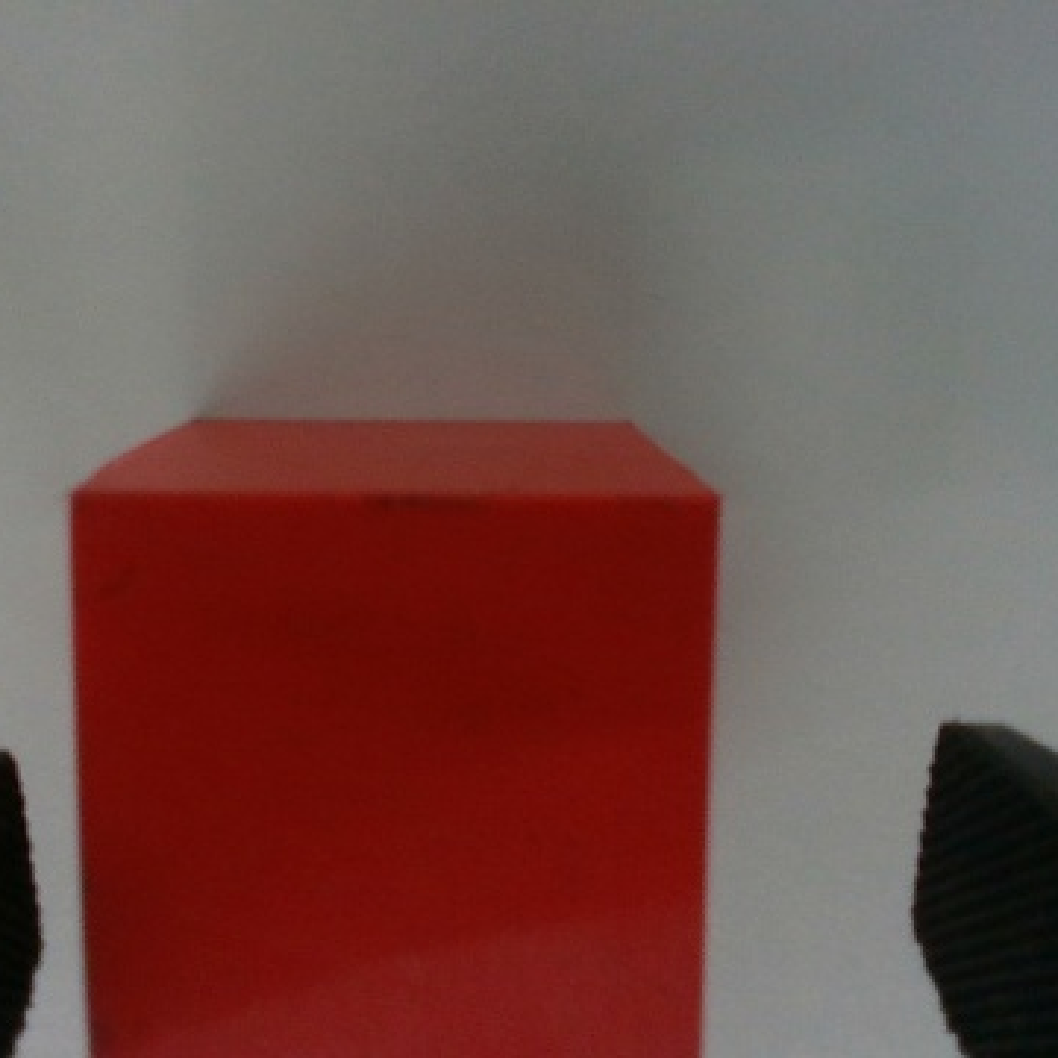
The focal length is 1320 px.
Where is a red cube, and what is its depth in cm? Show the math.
Position in the image: (401, 601)
Edges: (80, 739), (706, 739)
Apparent size = 706 - 80 = 626 px
True size ≈ 4.8 cm
Depth = focal length · true size / apparent size = 1320 · 4.8 / 626 = 10.1 cm
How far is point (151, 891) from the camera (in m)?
0.101
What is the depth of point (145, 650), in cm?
9.8
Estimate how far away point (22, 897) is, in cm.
11.3
